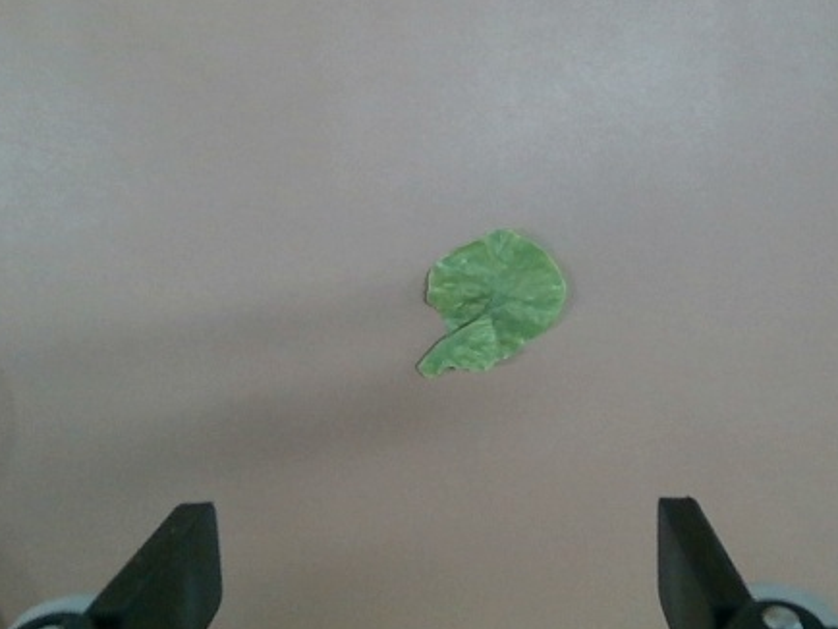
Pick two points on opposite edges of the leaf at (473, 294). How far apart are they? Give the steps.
Physical size ≈ 10.2 cm
Opposite edges: (450, 255), (511, 356)
Apparent size = √((511 − 450)² + (356 − 255)²) = 118 px
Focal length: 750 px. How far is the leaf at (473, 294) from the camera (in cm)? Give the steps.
Depth = focal length × physical size ÷ apparent size = 750 × 10.2 ÷ 118 = 64.8 cm
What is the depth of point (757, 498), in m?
0.66
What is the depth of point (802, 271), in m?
0.64
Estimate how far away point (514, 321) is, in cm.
64.2
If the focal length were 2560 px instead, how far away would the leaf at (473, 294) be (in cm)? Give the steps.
Depth = focal length × physical size ÷ apparent size = 2560 × 10.2 ÷ 118 = 221.3 cm
